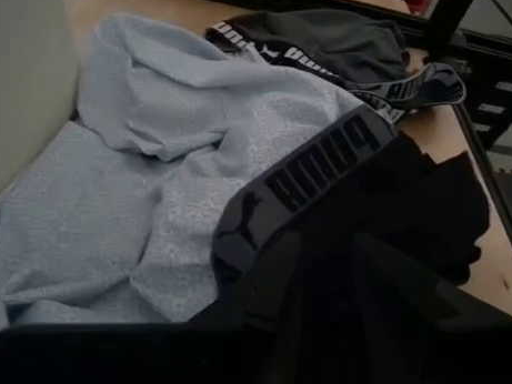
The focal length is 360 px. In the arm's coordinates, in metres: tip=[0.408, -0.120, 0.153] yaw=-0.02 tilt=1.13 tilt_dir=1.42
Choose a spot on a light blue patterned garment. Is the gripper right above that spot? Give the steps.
Light blue patterned garment: at (88, 251)
Where the gripper would land: (256, 380)
Gap right in the picture ~ -0.110 m
Gap up in the picture ~ 0.061 m
Picture right, in the arm's axes = (cos(yaw), sin(yaw)) = (cos(-0.02), sin(-0.02)) = (1.000, -0.020)
Picture up, in the arm's axes = (-sin(yaw), cos(yaw)) = (0.020, 1.000)
Move = gap right * picture right + gap up * picture up = -0.110 * (1.000, -0.020) + 0.061 * (0.020, 1.000) = (-0.109, 0.063) m
New position = tip + move = (0.408, -0.120) + (-0.109, 0.063) = (0.299, -0.057) m
Length of the move = sqrt((-0.109)**2 + 0.063**2) = 0.126 m
Lined up (within 0.02 m)? 0.126 >= 0.02, so no
